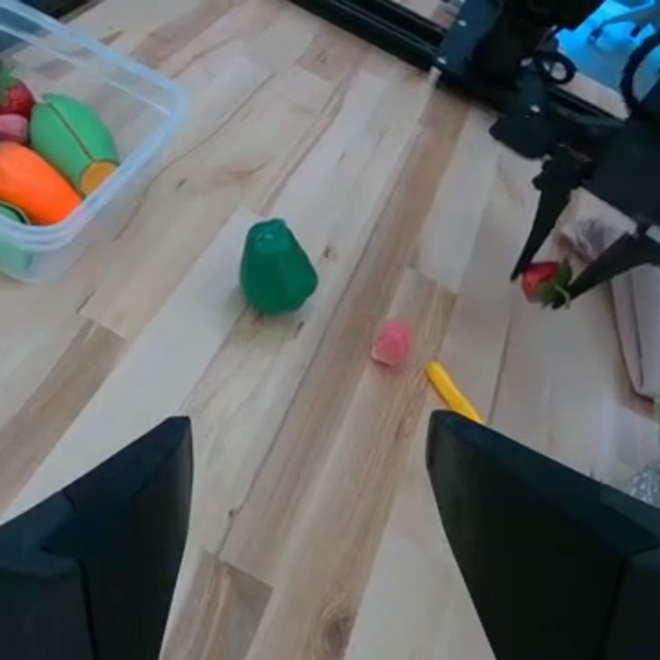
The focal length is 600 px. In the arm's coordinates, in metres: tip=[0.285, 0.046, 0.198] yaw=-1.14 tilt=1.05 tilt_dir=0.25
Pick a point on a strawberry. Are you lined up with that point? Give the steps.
Strawberry: pixel (547, 277)
Spot straight below the gripper: (139, 654)
Error right in the image ≈ 0.259 m
Error up in the image ≈ 0.249 m
Image right, in the arm's axes = (cos(yaw), sin(yaw)) = (cos(-1.14), sin(-1.14)) = (0.418, -0.909)
Image up, in the arm's axes = (-sin(yaw), cos(yaw)) = (0.909, 0.418)
Move = error right × image right + error up × image up = 0.259 × (0.418, -0.909) + 0.249 × (0.909, 0.418) = (0.335, -0.131) m
Target = tip + move = (0.285, 0.046) + (0.335, -0.131) = (0.620, -0.085) m
Distance to move = √(0.335² + (-0.131)²) = 0.360 m
Lined up (within 0.02 m)? 0.360 ≥ 0.02, so no
